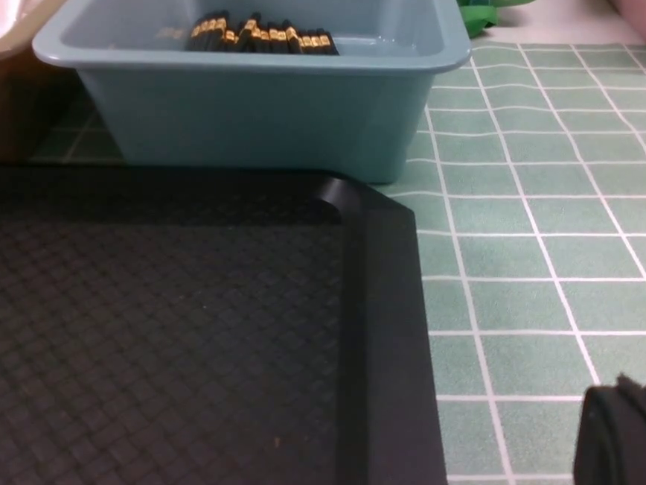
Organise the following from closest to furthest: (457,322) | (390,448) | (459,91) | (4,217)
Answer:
(390,448)
(457,322)
(4,217)
(459,91)

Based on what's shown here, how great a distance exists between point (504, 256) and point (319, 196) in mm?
113

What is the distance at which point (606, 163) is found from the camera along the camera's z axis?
1.451 feet

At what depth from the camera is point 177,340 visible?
31.3 centimetres

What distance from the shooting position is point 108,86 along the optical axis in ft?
1.211

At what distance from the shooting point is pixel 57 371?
0.300 meters

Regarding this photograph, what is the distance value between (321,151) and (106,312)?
0.158m

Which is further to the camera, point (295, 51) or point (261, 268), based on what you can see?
point (295, 51)

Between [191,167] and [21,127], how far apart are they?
0.104 m

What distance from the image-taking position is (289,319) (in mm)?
322

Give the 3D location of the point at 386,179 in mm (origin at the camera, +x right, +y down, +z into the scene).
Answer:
(41, -40, 430)

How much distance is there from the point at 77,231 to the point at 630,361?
0.953 ft

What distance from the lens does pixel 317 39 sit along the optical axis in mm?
588

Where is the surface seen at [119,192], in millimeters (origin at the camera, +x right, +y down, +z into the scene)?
(-117, -29, 405)

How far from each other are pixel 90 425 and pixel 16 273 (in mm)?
112

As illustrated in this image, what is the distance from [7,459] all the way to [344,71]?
0.230m

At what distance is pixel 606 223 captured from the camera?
0.387m

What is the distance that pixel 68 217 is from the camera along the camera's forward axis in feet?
1.271

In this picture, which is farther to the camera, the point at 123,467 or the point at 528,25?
the point at 528,25

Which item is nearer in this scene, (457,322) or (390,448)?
(390,448)

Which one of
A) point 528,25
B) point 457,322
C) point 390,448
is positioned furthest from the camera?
point 528,25

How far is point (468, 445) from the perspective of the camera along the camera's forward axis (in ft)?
0.873

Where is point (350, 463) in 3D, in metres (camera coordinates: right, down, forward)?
(0.011, 0.085, 0.257)
